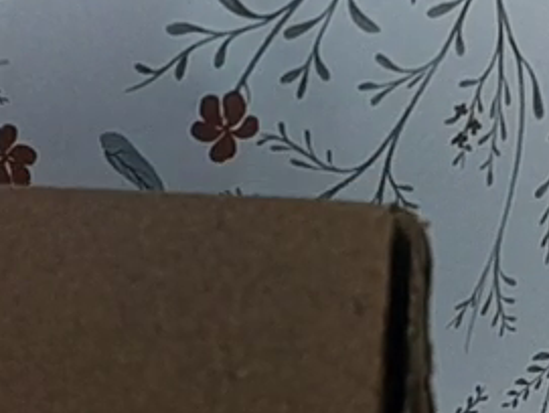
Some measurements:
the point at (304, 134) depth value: 18.6 centimeters
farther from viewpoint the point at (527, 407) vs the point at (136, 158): The point at (527, 407)
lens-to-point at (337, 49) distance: 17.8 centimeters
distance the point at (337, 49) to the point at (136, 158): 6.2 centimeters
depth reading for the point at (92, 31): 17.5 centimeters
